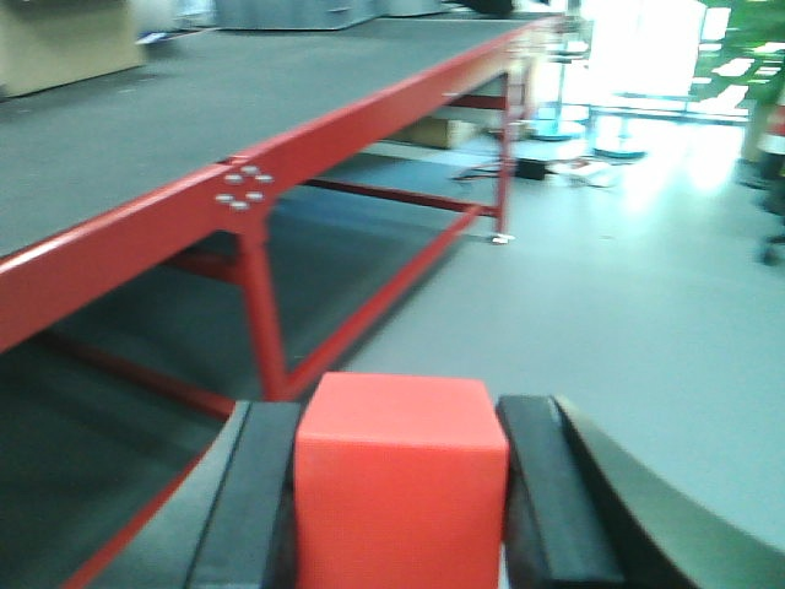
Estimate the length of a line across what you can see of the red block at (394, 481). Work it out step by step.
Physical size ≈ 3.4 cm
Edge pixels: (294, 481), (505, 481)
Size in the image = 505 − 294 = 211 px
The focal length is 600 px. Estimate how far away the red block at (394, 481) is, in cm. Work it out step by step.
Distance = focal length × physical size ÷ size in the image = 600 × 3.4 ÷ 211 = 9.7 cm
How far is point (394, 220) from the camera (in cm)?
257.2
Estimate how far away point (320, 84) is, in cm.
149.9
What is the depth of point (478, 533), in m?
0.10
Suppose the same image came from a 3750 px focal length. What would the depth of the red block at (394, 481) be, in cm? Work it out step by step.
Distance = focal length × physical size ÷ size in the image = 3750 × 3.4 ÷ 211 = 60.4 cm
